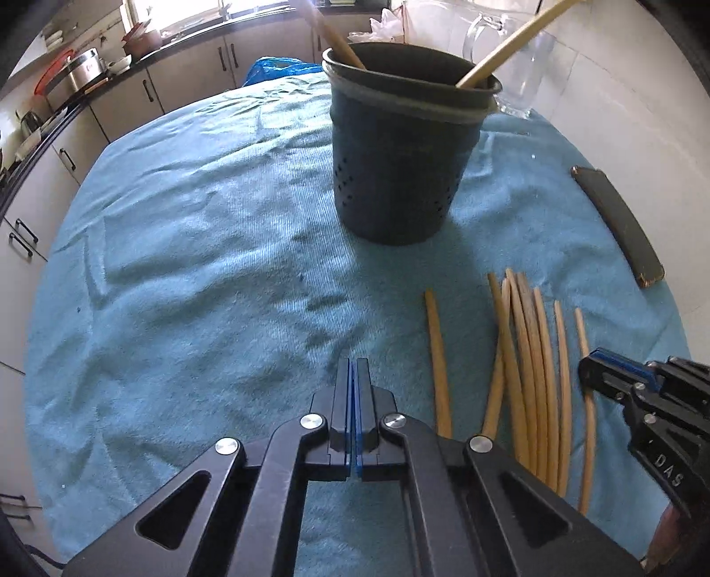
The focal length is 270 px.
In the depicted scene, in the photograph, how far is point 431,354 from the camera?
0.132 meters

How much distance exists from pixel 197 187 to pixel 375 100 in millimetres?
171

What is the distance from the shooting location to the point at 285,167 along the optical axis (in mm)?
192

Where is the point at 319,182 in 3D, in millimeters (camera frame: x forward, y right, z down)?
(184, -24, -82)

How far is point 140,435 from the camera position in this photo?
103mm

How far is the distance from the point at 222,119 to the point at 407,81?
0.891ft

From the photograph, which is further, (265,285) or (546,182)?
(546,182)

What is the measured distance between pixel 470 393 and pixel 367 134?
130mm

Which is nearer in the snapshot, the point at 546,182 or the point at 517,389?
the point at 517,389

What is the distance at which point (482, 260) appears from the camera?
0.158 metres

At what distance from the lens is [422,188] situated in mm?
121

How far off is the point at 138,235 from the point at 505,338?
0.268 metres

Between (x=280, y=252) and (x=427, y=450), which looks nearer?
(x=427, y=450)

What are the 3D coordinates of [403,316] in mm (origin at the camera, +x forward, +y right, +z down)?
(141, 26, 11)

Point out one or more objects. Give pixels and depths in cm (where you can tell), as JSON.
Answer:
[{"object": "blue towel", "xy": [199, 266], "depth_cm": 15.2}, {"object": "dark phone", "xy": [621, 222]}, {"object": "dark perforated holder", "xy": [399, 177], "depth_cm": 11.4}]

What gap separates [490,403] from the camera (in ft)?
0.388

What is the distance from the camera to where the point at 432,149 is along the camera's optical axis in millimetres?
98

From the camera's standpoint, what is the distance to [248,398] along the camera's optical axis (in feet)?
0.392
